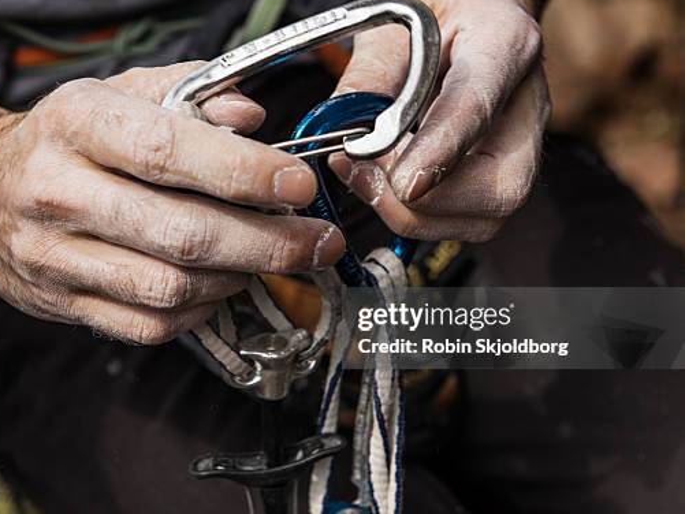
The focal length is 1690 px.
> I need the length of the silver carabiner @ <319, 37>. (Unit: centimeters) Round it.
9
